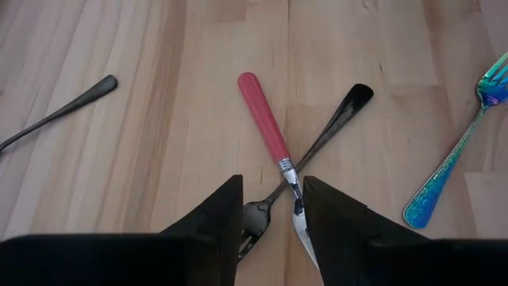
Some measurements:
**Which way and how far, horizontally and vertically, to line the fingers up with the blue-handled fork at <490, 86>? Round it. Tell me briefly.**
Roughly 19cm to the right and 3cm up.

**Which way and how far, horizontally and vertically, to line the fingers up with the dark metal fork at <256, 218>? Round it. Tell me briefly.**
Roughly 1cm to the left and 6cm down.

**How far in front of the tool tip does the dark metal fork at <256, 218> sit along the tool axis, ignoring sideways offset? Round it. Tell me briefly.**
About 7cm.

**How far away from the fingertips is the red handle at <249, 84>? Round it. Tell me briefly.**
Something like 16cm.

**How much approach distance remains between the fingertips and the blue-handled fork at <490, 86>? Round it. Tell me briefly.**
12cm more.

